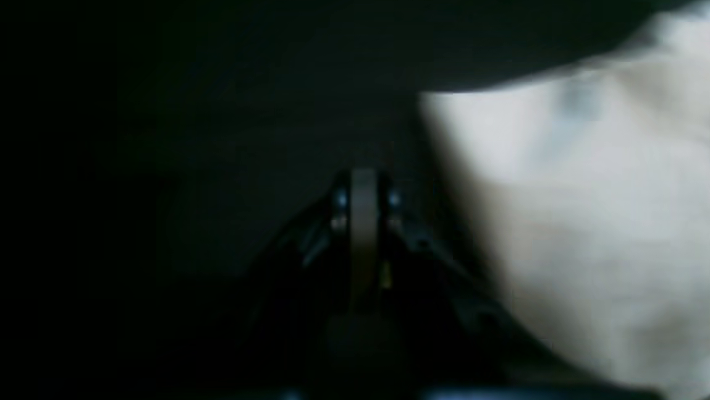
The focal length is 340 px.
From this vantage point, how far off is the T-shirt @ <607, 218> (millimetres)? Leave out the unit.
181
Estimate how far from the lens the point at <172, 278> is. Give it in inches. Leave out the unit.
6.8
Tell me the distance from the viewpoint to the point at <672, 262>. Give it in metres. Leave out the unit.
0.181
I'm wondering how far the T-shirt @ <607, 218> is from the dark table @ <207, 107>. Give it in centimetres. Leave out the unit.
22.1
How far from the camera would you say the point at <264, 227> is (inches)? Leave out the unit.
6.9
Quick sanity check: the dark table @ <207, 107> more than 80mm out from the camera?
yes
